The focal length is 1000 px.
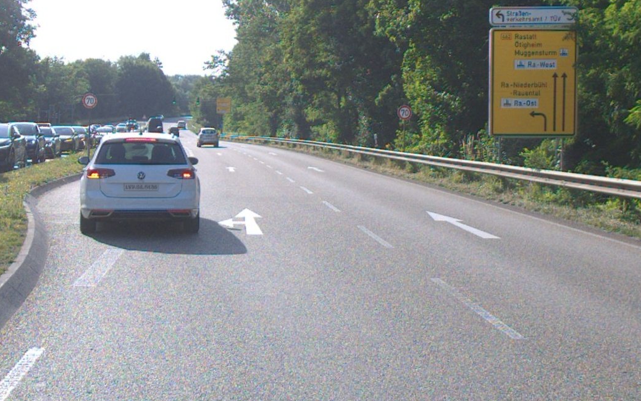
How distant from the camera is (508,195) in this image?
915 inches

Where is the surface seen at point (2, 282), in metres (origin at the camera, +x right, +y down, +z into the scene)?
(-2.81, 0.70, 8.67)

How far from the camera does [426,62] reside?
4419cm

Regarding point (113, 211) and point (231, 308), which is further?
point (113, 211)

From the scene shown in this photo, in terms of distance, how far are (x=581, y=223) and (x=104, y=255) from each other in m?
8.90

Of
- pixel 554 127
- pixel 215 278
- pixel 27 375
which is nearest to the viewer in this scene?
pixel 27 375

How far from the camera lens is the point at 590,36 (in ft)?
106

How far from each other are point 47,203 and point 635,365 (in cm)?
1535

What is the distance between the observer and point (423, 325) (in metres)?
8.20

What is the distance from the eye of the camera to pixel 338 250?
42.2 ft

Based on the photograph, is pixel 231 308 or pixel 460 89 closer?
pixel 231 308

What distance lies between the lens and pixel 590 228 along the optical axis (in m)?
16.9

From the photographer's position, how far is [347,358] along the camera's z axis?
6856 mm

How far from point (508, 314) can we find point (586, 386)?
7.60 feet

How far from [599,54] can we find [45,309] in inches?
1053

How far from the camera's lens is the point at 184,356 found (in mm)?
6734

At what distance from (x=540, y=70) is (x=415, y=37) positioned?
1063cm

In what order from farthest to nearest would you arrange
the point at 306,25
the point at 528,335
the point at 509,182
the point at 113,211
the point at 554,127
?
the point at 306,25 → the point at 554,127 → the point at 509,182 → the point at 113,211 → the point at 528,335

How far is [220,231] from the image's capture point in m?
15.1

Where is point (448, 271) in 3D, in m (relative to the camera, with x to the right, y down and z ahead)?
(1.40, 0.74, 11.22)

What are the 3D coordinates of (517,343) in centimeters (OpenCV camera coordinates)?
(145, 100, 763)

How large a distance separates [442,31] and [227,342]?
32.9 m
